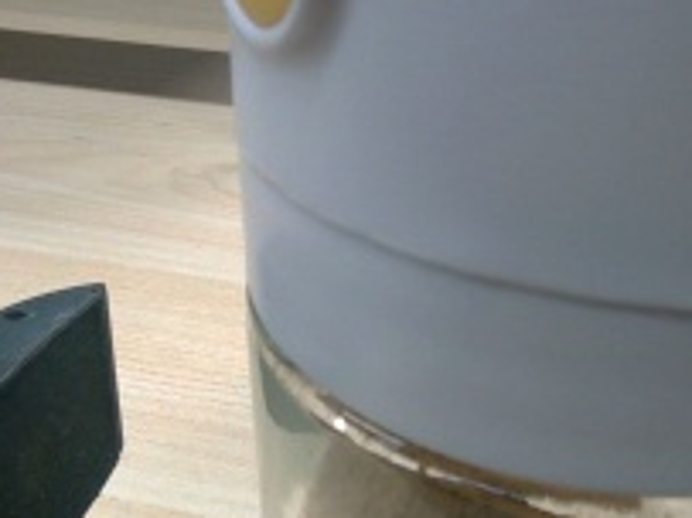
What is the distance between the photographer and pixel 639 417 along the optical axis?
64mm

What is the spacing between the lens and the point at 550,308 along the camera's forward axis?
0.198ft

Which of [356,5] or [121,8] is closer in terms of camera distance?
[356,5]

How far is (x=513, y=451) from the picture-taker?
0.07 meters

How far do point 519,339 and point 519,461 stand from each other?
0.045 ft

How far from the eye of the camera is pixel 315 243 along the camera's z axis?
71mm

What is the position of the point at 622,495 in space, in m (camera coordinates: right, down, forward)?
(0.026, 0.023, 0.069)

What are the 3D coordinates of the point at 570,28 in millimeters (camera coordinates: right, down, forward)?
(15, -16, 50)

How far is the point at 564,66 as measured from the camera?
51mm

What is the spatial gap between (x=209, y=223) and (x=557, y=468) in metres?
0.29

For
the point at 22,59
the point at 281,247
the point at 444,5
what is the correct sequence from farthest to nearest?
the point at 22,59
the point at 281,247
the point at 444,5

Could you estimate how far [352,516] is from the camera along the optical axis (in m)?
0.08

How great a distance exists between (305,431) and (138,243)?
262 mm

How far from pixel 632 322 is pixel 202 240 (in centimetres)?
28.8

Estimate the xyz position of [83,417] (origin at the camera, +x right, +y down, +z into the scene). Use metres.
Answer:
(-0.030, 0.018, 0.087)

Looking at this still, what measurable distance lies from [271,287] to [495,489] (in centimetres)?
3.1

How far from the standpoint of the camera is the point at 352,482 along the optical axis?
0.258 feet

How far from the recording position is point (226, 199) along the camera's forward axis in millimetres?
367

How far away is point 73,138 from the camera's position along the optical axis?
427 mm

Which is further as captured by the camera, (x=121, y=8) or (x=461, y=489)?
(x=121, y=8)

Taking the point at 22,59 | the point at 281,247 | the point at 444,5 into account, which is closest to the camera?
the point at 444,5

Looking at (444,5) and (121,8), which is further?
(121,8)

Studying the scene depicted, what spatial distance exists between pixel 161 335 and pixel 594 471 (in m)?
0.23
